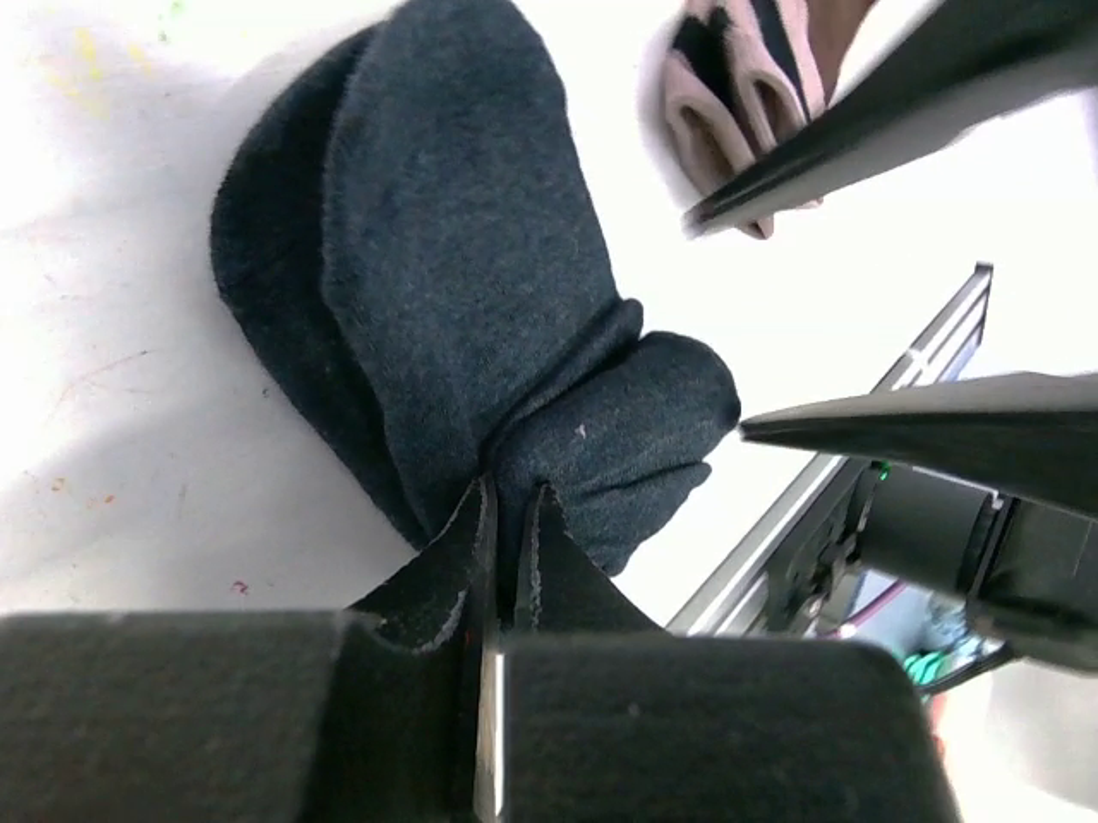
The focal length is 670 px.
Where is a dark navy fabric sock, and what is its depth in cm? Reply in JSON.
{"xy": [414, 273], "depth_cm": 12.5}
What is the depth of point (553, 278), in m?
0.153
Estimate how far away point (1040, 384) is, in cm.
11.3
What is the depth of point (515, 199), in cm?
14.0
